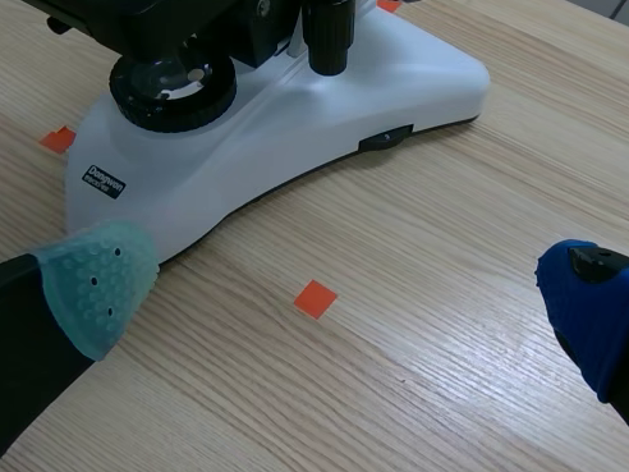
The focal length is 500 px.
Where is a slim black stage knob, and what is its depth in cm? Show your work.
Position in the image: (329, 21)
Endpoints: (303, 7), (354, 10)
Size in the image = sqrt((354 - 303)**2 + (10 - 7)**2) = 51 px
Physical size ~ 2.5 cm
Depth = focal length * physical size / size in the image = 500 * 2.5 / 51 = 24.5 cm
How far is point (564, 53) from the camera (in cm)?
43.9
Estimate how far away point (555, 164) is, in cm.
37.2
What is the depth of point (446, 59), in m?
0.348
